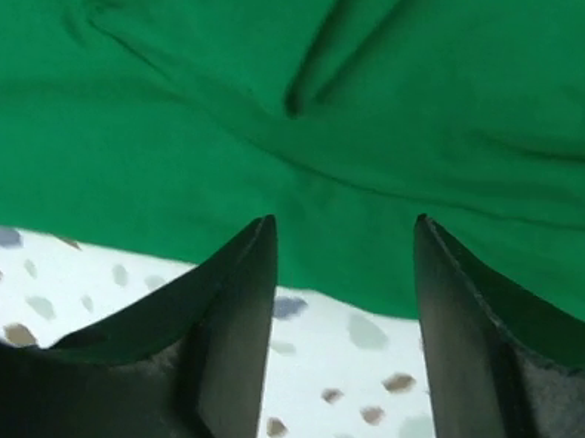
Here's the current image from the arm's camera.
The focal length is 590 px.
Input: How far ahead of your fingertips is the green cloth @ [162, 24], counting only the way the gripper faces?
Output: about 3.5 inches
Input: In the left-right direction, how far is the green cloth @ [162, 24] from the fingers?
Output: left 2.6 inches
